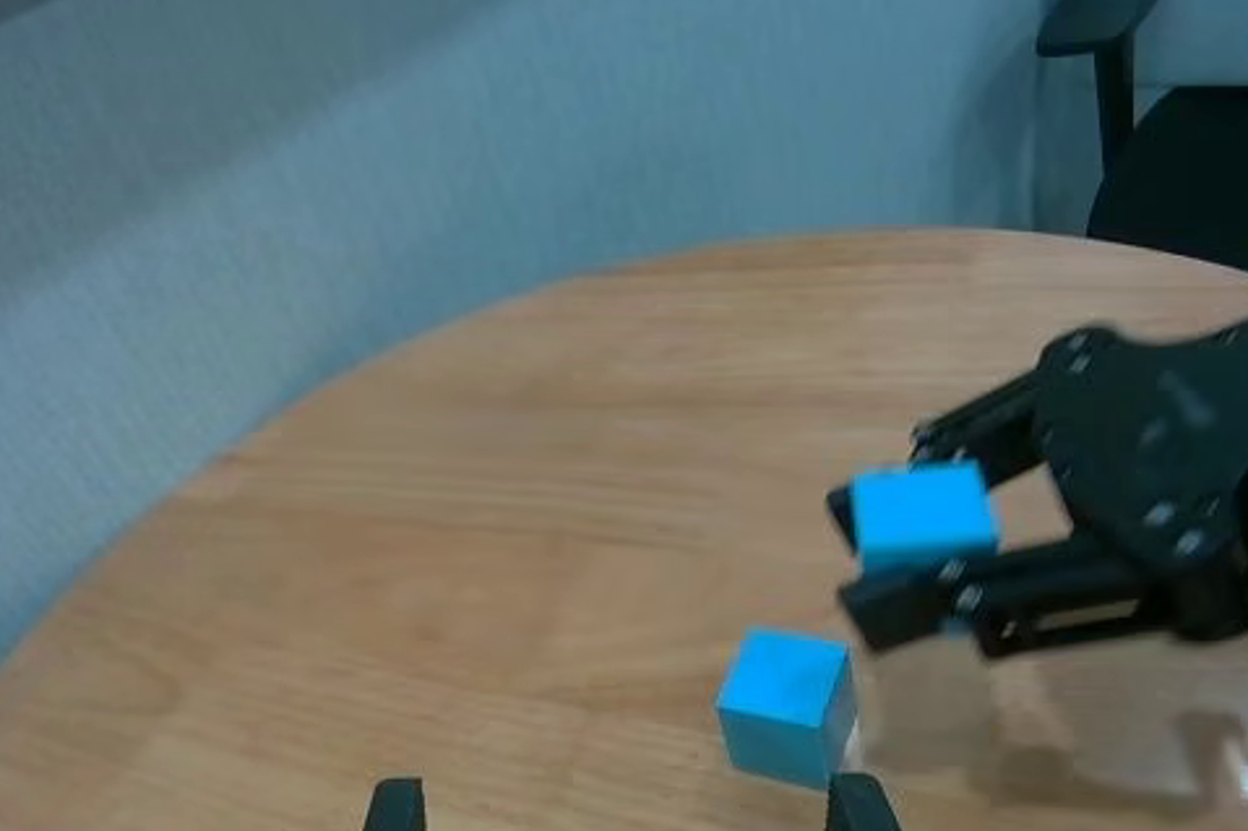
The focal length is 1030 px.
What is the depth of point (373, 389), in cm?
53.0
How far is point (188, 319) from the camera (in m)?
0.497
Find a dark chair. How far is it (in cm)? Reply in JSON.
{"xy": [1108, 45], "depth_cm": 99.0}
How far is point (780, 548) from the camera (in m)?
0.366
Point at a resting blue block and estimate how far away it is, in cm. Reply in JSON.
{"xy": [788, 702], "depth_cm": 27.9}
